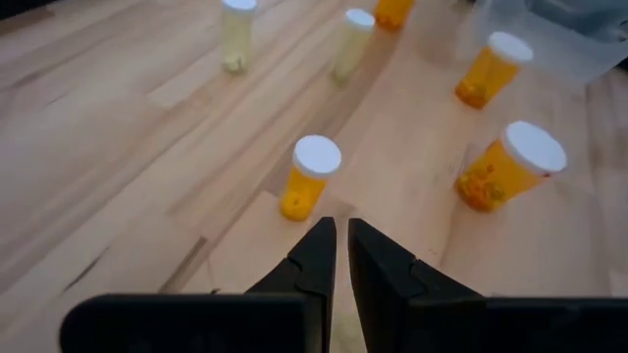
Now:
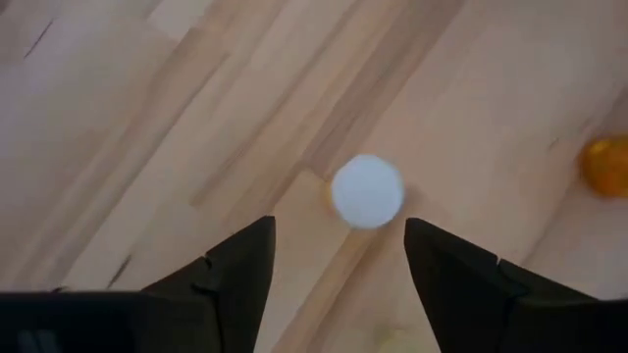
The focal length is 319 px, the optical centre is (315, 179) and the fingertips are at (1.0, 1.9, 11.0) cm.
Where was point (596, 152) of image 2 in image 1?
[463, 181]
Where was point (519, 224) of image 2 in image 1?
[429, 230]
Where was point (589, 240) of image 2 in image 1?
[479, 241]
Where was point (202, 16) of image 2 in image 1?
[189, 95]
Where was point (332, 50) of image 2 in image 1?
[281, 120]
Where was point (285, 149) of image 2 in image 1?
[246, 179]
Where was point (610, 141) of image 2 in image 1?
[469, 174]
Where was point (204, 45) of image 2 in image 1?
[188, 112]
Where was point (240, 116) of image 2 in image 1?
[212, 156]
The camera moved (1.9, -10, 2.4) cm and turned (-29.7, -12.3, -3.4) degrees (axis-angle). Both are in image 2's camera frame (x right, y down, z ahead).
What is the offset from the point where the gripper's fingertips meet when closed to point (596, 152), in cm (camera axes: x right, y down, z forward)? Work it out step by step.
Same point in image 1: (463, 181)
Lens distortion: small
Corrected for the turn = (463, 181) rotated by (29.7, 12.3, 3.4) degrees = (596, 0)
Shift in y = 0 - 152 = -152 px
Pixels from centre = 0 - 179 = -179 px
Depth = (focal length * move down - pixels from centre * move ahead) / shift = (319 * (-10) - (-179) * 2.4) / (-152) = (-3190 - (-429.6)) / (-152) = -2760.4 / (-152) = 18.2 cm
Right of the camera: about 16.2 cm
Down from the camera: about -1.6 cm
Offset = (right, down, depth) - fingertips = (16.2, -1.6, 18.2) - (1.0, 1.9, 11.0) = (15.2, -3.5, 7.2) cm
If I closed now, would that point be between the fingertips? no
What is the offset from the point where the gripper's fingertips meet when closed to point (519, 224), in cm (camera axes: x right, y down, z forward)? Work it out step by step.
Same point in image 1: (429, 230)
Lens distortion: small
Corrected for the turn = (429, 230) rotated by (29.7, 12.3, 3.4) degrees = (526, 65)
Shift in y = 65 - 224 = -159 px
Pixels from centre = 65 - 179 = -114 px
Depth = (focal length * move down - pixels from centre * move ahead) / shift = (319 * (-10) - (-114) * 2.4) / (-159) = (-3190 - (-273.6)) / (-159) = -2916.4 / (-159) = 18.3 cm
Right of the camera = (x - centre x) * depth / focal length = (519 - 315) * 18.3 / 319 = 11.7 cm
Down from the camera = (y - centre y) * depth / focal length = (224 - 179) * 18.3 / 319 = 2.6 cm
Offset = (right, down, depth) - fingertips = (11.7, 2.6, 18.3) - (1.0, 1.9, 11.0) = (10.7, 0.7, 7.3) cm
If I closed now, would that point be between the fingertips? no
